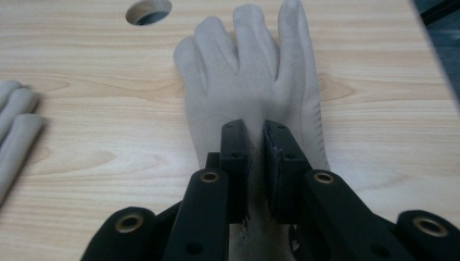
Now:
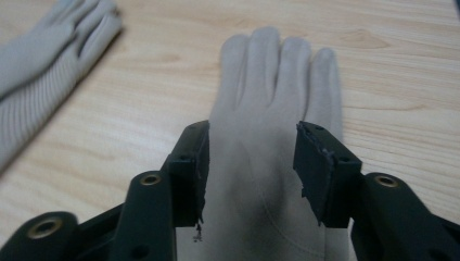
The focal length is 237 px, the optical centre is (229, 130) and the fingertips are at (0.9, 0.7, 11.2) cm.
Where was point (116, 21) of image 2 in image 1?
[34, 118]
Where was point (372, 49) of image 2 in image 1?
[337, 100]
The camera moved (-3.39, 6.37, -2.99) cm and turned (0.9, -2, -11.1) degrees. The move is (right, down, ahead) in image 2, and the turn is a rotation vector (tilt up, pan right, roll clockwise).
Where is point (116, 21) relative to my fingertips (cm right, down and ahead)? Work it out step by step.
Match in image 1: (34, 118)
Lens distortion: small
Without the rotation = (34, 118) rotated by (-0.9, 2, 11.1) degrees = (53, 87)
Parallax in y = 87 - 21 = 66 px
Pixels from centre = 87 - 130 = -43 px
Depth = (focal length × move down - pixels from centre × move ahead) / parallax = (237 × 6.37 - (-43) × (-2.99)) / 66 = (1509.69 - 128.57) / 66 = 1381.12 / 66 = 20.9 cm
Right of the camera ≈ -10.1 cm
Down from the camera ≈ -9.7 cm
From the fingertips = (right, down, depth) - fingertips = (-10.1, -9.7, 20.9) - (0.9, 0.7, 11.2) = (-11.0, -10.4, 9.7) cm
Between the fingers? no
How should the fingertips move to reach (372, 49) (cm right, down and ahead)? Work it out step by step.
Match in image 1: (337, 100)
Lens distortion: small
Without the rotation = (337, 100) rotated by (-0.9, 2, 11.1) degrees = (350, 126)
Parallax in y = 126 - 49 = 77 px
Pixels from centre = 126 - 130 = -4 px
Depth = (focal length × move down - pixels from centre × move ahead) / parallax = (237 × 6.37 - (-4) × (-2.99)) / 77 = (1509.69 - 11.96) / 77 = 1497.73 / 77 = 19.5 cm
Right of the camera = (x - centre x) × depth / focal length = (372 - 229) × 19.5 / 237 = 11.8 cm
Down from the camera = (y - centre y) × depth / focal length = (49 - 130) × 19.5 / 237 = -6.7 cm
From the fingertips = (right, down, depth) - fingertips = (11.8, -6.7, 19.5) - (0.9, 0.7, 11.2) = (10.9, -7.4, 8.3) cm
Between the fingers? no
